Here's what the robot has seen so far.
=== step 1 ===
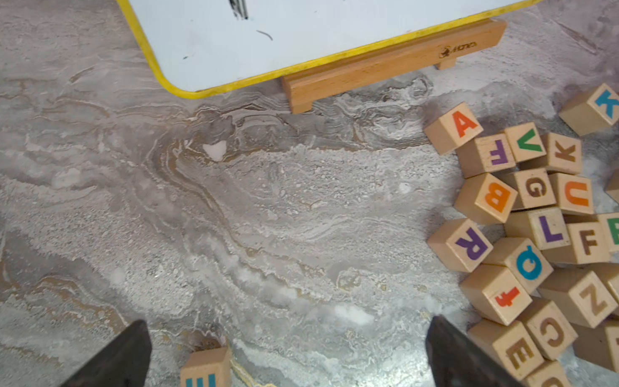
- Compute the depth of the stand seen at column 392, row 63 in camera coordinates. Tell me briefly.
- I'd estimate 22.3cm.
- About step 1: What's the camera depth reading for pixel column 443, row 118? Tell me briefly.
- 25.2cm, roughly.
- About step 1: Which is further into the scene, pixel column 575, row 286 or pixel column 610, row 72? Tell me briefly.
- The more distant is pixel column 610, row 72.
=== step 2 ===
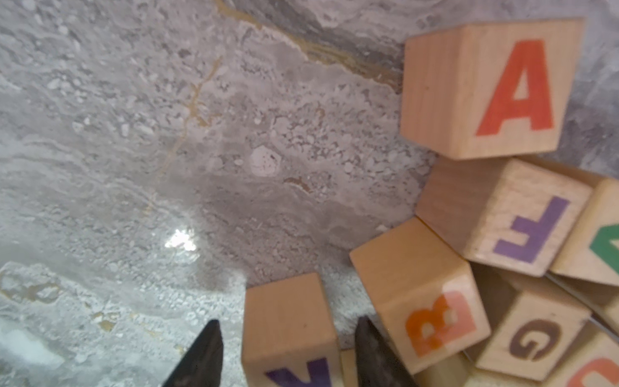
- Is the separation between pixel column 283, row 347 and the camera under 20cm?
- yep
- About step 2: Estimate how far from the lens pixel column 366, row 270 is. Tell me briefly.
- Close to 10.1cm.
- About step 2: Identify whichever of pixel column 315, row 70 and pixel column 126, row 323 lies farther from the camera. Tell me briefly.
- Farther: pixel column 126, row 323
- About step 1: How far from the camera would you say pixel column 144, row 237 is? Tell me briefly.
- Around 23.4cm.
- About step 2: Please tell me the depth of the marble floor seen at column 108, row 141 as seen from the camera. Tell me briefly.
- Maybe 8.4cm.
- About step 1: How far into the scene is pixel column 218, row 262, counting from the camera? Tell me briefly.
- It's roughly 23.9cm from the lens.
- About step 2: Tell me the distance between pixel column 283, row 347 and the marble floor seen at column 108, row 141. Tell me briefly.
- It comes to 8.0cm.
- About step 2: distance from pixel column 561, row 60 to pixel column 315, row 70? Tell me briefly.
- 6.0cm or so.
